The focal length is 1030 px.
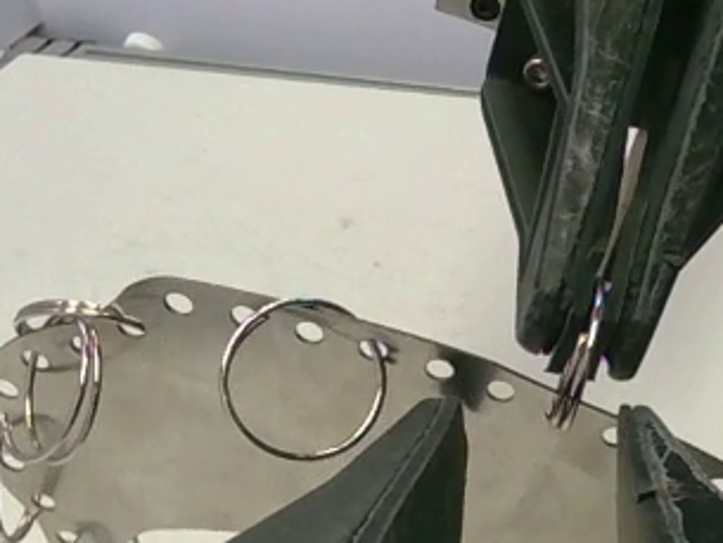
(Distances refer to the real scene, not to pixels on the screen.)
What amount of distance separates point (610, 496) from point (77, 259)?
644 millimetres

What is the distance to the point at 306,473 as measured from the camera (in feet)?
0.505

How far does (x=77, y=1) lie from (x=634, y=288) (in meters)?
0.991

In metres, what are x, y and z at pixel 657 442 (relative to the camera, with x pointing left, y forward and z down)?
(-0.035, 0.117, 0.020)

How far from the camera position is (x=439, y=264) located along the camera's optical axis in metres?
0.688

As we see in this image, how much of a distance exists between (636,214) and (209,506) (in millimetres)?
77

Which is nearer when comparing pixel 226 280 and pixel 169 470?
pixel 169 470

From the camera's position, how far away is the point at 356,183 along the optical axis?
2.556ft

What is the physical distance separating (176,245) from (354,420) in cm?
60.7

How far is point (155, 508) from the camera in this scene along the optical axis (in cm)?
16.2

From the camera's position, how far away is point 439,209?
0.737 meters

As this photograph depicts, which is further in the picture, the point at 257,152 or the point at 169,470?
the point at 257,152

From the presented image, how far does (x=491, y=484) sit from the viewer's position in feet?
0.488

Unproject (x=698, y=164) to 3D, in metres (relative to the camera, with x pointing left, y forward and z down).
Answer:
(-0.050, 0.146, -0.016)

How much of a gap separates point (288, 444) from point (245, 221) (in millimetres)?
609

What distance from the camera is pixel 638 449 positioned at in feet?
0.378

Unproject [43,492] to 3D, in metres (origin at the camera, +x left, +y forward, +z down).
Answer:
(0.047, 0.168, 0.034)

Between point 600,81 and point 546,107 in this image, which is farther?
point 546,107

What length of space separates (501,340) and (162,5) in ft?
1.808

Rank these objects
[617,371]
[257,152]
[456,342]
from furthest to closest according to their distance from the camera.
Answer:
[257,152], [456,342], [617,371]

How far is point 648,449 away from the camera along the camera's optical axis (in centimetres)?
11.4

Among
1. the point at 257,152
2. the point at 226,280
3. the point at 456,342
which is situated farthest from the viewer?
the point at 257,152

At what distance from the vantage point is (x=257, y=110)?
881 millimetres
